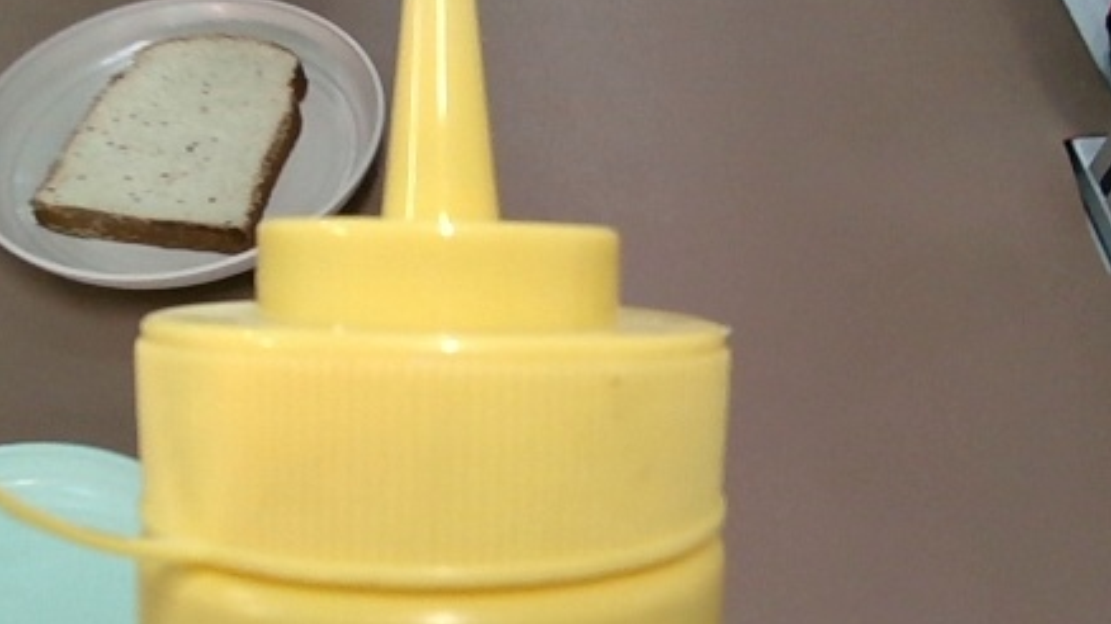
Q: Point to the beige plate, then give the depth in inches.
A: (x=16, y=150), 18 inches
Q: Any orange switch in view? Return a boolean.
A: False
